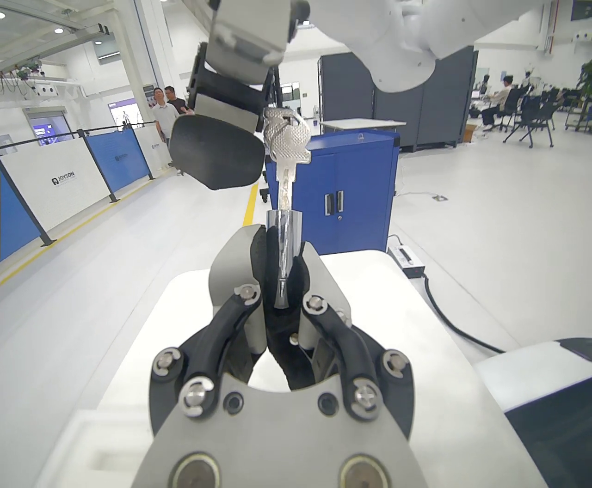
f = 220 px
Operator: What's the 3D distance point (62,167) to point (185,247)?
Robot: Close to 2.37m.
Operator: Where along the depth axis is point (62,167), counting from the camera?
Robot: Around 2.68m.
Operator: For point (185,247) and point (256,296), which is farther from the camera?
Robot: Point (185,247) is further away.
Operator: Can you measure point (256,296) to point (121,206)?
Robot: Close to 4.12m.
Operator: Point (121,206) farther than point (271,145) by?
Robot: 3.20m farther.
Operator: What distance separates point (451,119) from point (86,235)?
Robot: I get 5.62m.
